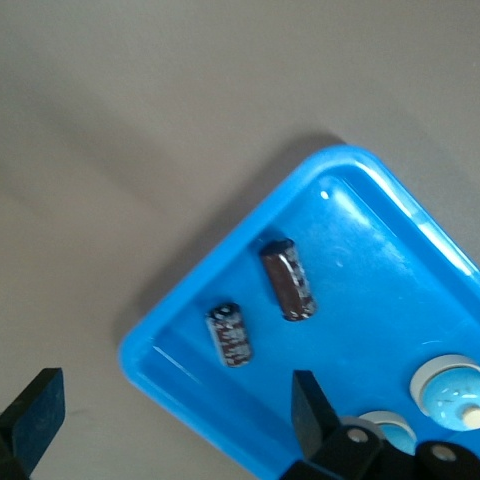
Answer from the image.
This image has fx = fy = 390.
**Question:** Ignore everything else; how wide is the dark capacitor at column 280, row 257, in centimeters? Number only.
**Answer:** 2.6

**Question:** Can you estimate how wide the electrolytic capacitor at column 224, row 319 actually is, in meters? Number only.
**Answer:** 0.027

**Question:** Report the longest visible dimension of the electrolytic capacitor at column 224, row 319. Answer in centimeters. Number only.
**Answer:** 5.1

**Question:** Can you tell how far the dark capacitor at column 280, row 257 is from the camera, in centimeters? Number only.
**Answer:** 28.8

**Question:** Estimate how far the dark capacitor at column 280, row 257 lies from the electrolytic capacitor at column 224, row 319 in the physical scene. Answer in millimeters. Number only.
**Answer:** 67

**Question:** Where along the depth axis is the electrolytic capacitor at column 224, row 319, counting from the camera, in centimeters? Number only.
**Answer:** 30.7

